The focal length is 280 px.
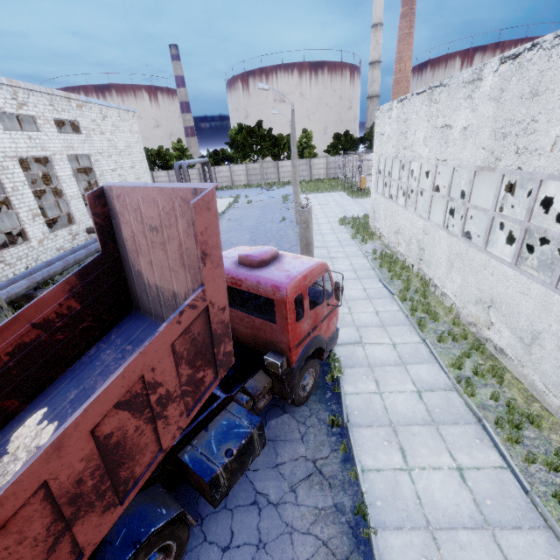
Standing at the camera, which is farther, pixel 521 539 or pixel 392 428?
pixel 392 428

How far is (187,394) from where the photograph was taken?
3836 millimetres

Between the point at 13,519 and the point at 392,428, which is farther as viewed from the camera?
the point at 392,428

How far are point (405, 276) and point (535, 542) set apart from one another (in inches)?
405

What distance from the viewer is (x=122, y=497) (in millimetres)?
3340

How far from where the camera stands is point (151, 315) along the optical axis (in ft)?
18.5

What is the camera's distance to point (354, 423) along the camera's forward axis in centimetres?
684

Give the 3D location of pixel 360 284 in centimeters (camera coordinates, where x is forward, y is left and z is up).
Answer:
(1332, -385, -23)

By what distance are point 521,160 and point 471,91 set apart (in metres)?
3.46

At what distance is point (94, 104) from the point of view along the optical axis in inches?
1009

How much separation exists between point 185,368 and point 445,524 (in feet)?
17.7

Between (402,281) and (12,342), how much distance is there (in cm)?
1318

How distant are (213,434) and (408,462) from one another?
13.5ft

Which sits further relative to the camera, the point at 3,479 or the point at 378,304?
the point at 378,304

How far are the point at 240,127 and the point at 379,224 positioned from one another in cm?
3972

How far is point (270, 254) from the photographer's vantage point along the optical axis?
21.7ft

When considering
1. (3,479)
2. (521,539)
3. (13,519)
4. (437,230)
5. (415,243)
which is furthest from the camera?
(415,243)

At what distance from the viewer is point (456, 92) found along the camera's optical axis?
9.70 m

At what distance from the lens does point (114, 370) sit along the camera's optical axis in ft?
16.2

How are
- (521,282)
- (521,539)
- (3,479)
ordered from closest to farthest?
(3,479)
(521,539)
(521,282)

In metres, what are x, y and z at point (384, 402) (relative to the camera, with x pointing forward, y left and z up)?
(7.32, -2.73, -3.21)

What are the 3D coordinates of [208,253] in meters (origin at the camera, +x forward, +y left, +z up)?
(3.59, 0.91, 0.34)

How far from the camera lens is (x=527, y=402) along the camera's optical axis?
701cm
